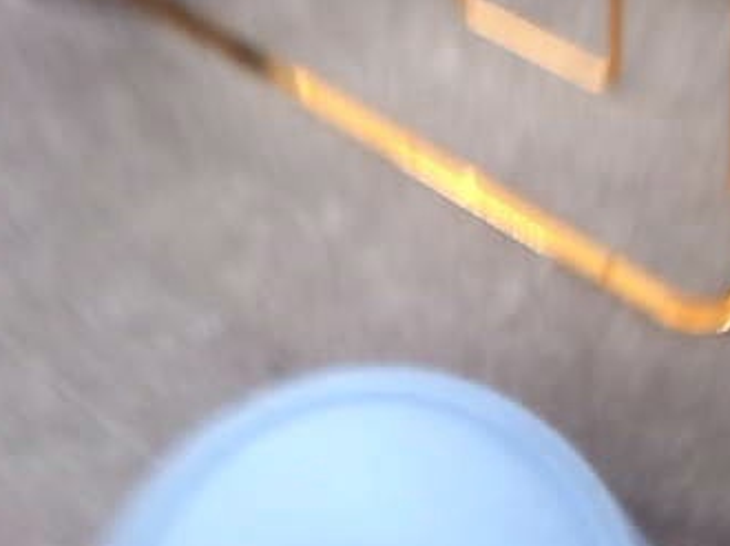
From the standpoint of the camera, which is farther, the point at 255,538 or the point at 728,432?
the point at 728,432

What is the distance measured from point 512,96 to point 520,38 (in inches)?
0.66

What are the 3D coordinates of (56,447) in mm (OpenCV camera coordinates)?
(-70, 40, 232)

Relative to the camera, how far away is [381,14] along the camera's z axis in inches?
10.53

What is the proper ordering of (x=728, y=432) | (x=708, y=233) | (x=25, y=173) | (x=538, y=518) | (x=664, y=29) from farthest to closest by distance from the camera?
1. (x=25, y=173)
2. (x=664, y=29)
3. (x=708, y=233)
4. (x=728, y=432)
5. (x=538, y=518)

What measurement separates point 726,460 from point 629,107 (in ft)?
0.292

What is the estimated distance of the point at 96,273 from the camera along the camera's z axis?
0.251 m

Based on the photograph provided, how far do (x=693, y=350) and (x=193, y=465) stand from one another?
13.5 cm

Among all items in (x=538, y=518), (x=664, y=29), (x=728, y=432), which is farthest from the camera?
(x=664, y=29)

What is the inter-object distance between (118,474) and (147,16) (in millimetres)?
129

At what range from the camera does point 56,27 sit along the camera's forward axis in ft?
0.953

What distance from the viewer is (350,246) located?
0.782 ft

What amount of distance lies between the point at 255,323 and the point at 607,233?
0.274 ft

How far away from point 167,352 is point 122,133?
6.5 centimetres

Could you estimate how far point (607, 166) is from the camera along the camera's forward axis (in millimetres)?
232

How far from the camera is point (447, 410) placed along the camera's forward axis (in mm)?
100

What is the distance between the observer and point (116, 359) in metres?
0.239

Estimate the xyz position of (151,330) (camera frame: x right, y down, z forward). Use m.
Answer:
(-0.050, 0.014, 0.241)

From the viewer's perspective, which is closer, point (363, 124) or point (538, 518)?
point (538, 518)

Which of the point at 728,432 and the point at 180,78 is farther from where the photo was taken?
the point at 180,78

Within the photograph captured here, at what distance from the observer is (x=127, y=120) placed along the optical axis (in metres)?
0.270

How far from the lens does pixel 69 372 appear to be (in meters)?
0.240

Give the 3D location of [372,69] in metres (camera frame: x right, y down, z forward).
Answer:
(0.002, -0.052, 0.260)
